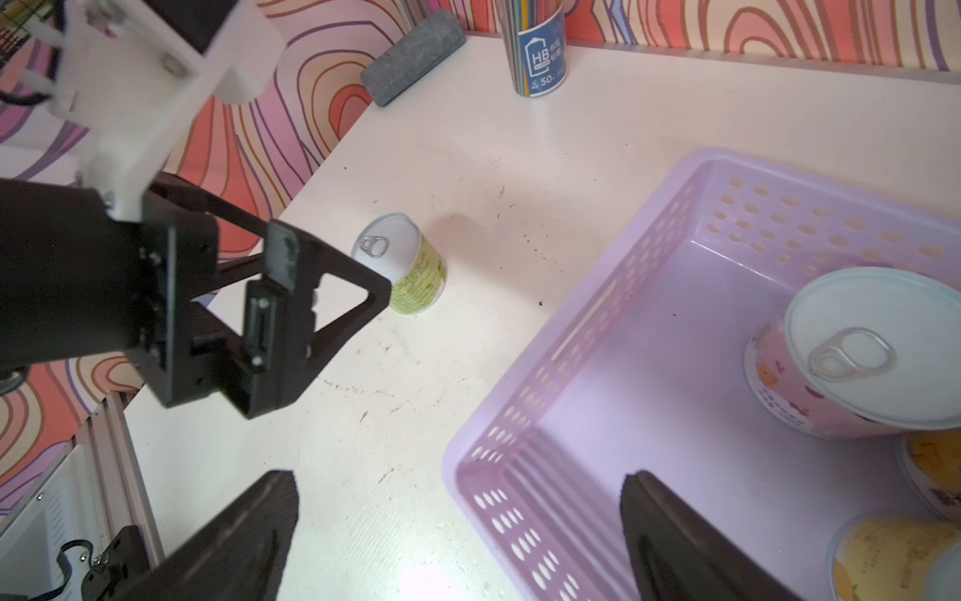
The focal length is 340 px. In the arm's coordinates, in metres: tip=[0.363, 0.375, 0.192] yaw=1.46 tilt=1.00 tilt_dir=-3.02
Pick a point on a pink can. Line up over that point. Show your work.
Pink can: pixel (852, 370)
Going straight down, the gripper lands at: (548, 494)
Error right in the picture: about 0.162 m
Error up in the picture: about 0.051 m
Picture right, in the arm's axes = (cos(yaw), sin(yaw)) = (cos(1.46), sin(1.46)) = (0.111, 0.994)
Picture up, in the arm's axes = (-sin(yaw), cos(yaw)) = (-0.994, 0.111)
Move = error right * picture right + error up * picture up = 0.162 * (0.111, 0.994) + 0.051 * (-0.994, 0.111) = (-0.033, 0.167) m
New position = tip + move = (0.363, 0.375) + (-0.033, 0.167) = (0.330, 0.542) m
Length of the move = sqrt((-0.033)^2 + 0.167^2) = 0.170 m
Lined up already (within 0.02 m)? 0.170 >= 0.02, so no
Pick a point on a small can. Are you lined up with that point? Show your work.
Small can: pixel (392, 247)
Going straight down, the gripper lands at: (548, 494)
Error right in the picture: about -0.114 m
Error up in the picture: about 0.189 m
Picture right, in the arm's axes = (cos(yaw), sin(yaw)) = (cos(1.46), sin(1.46)) = (0.111, 0.994)
Picture up, in the arm's axes = (-sin(yaw), cos(yaw)) = (-0.994, 0.111)
Move = error right * picture right + error up * picture up = -0.114 * (0.111, 0.994) + 0.189 * (-0.994, 0.111) = (-0.201, -0.092) m
New position = tip + move = (0.363, 0.375) + (-0.201, -0.092) = (0.162, 0.283) m
Length of the move = sqrt((-0.201)^2 + (-0.092)^2) = 0.221 m
Lined up (within 0.02 m)? 0.221 >= 0.02, so no
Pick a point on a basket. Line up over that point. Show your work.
Basket: pixel (622, 395)
Going straight down, the gripper lands at: (548, 494)
Error right in the picture: about 0.063 m
Error up in the picture: about 0.061 m
Picture right, in the arm's axes = (cos(yaw), sin(yaw)) = (cos(1.46), sin(1.46)) = (0.111, 0.994)
Picture up, in the arm's axes = (-sin(yaw), cos(yaw)) = (-0.994, 0.111)
Move = error right * picture right + error up * picture up = 0.063 * (0.111, 0.994) + 0.061 * (-0.994, 0.111) = (-0.054, 0.069) m
New position = tip + move = (0.363, 0.375) + (-0.054, 0.069) = (0.309, 0.444) m
Length of the move = sqrt((-0.054)^2 + 0.069^2) = 0.088 m
Lined up already (within 0.02 m)? 0.088 >= 0.02, so no
